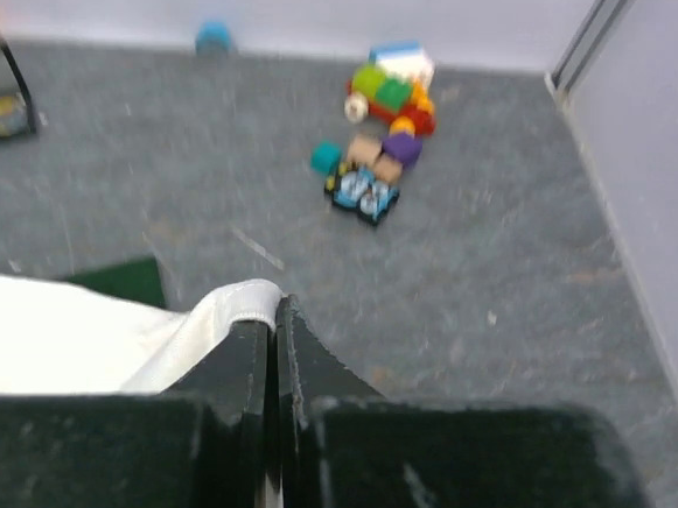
<question>Tell me: the spot at (462, 330) or the spot at (638, 69), which is nearer the camera?</question>
<answer>the spot at (462, 330)</answer>
<question>So which is further, the spot at (263, 47) or the spot at (570, 255)?</question>
<answer>the spot at (263, 47)</answer>
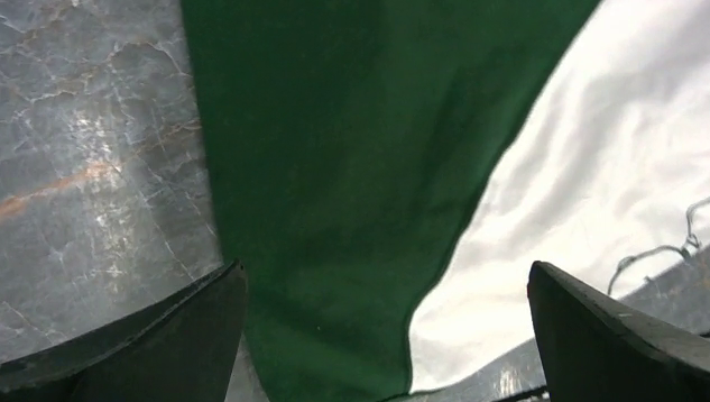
<question>Tell me: the spot at (396, 11) or the spot at (691, 64), which is nearer the camera?</question>
<answer>the spot at (396, 11)</answer>
<question>So which is further, the spot at (577, 3) or the spot at (58, 375)?</question>
<answer>the spot at (577, 3)</answer>
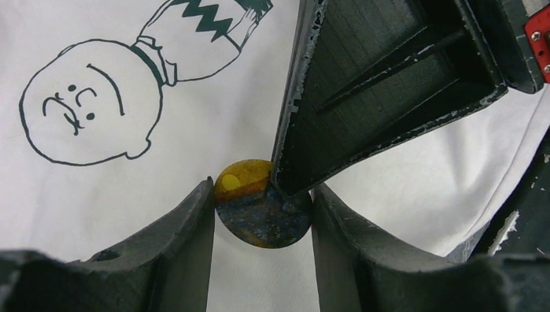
<question>Tell me: the spot at (325, 54) or the spot at (75, 226), which is nearer the camera?</question>
<answer>the spot at (325, 54)</answer>
<question>So which is further, the spot at (187, 92) or the spot at (369, 5)?</question>
<answer>the spot at (187, 92)</answer>
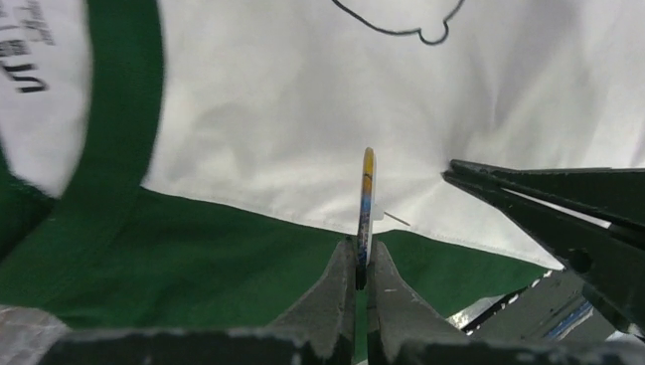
<question>Tell me: the spot at (214, 307) or the spot at (360, 274), which is nearer the camera?</question>
<answer>the spot at (360, 274)</answer>
<question>So which is further, the spot at (30, 227) or the spot at (623, 99)?</question>
<answer>the spot at (623, 99)</answer>
